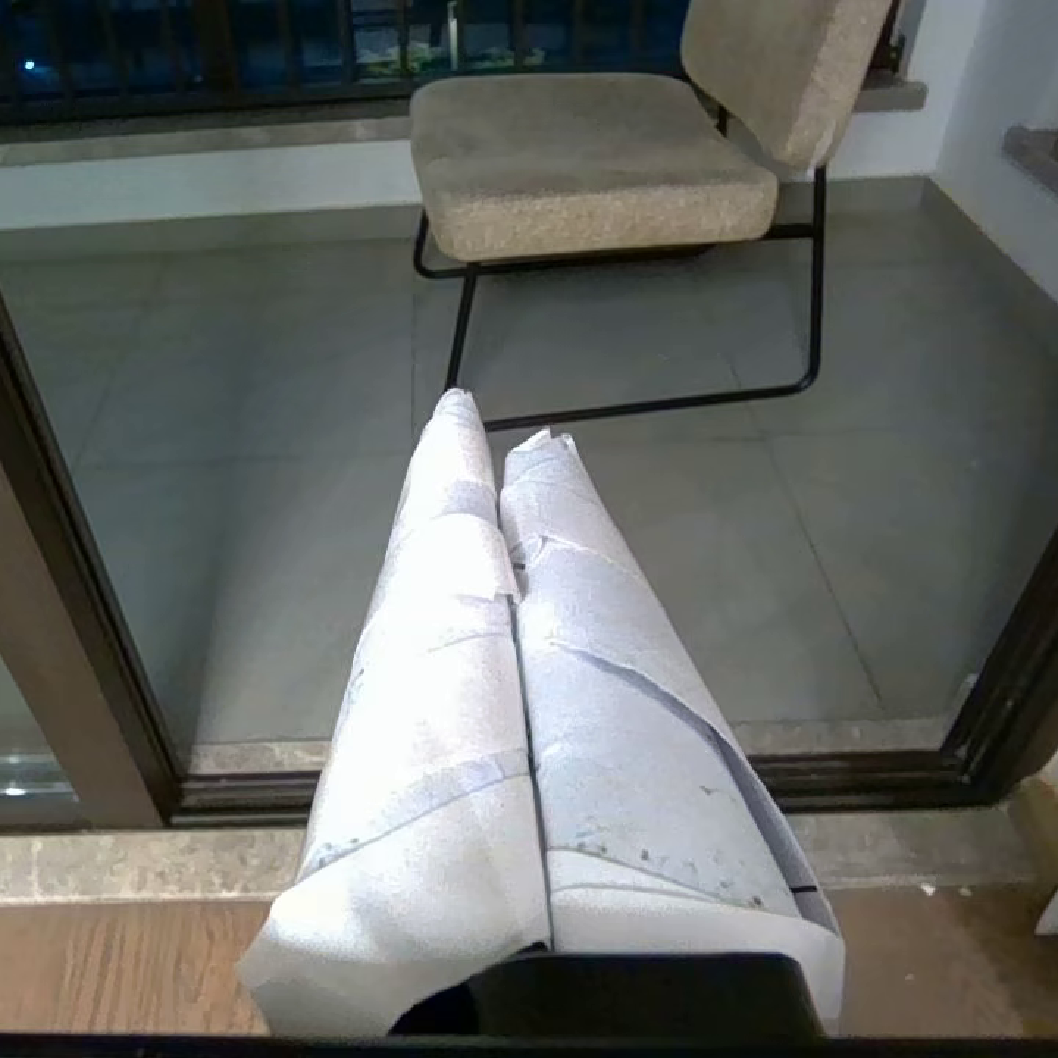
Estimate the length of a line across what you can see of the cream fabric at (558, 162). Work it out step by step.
Actual size ~ 52.0 cm
Opposite edges: (418, 173), (737, 149)
Apparent size = sqrt((737 - 418)**2 + (173 - 149)**2) = 320 px
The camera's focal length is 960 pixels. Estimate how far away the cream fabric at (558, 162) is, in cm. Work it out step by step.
Depth = focal length * actual size / apparent size = 960 * 52.0 / 320 = 156.0 cm
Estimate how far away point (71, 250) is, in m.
2.232
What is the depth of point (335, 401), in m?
1.765
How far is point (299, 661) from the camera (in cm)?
134.2
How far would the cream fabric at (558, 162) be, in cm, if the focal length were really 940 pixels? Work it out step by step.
Depth = focal length * actual size / apparent size = 940 * 52.0 / 320 = 152.8 cm
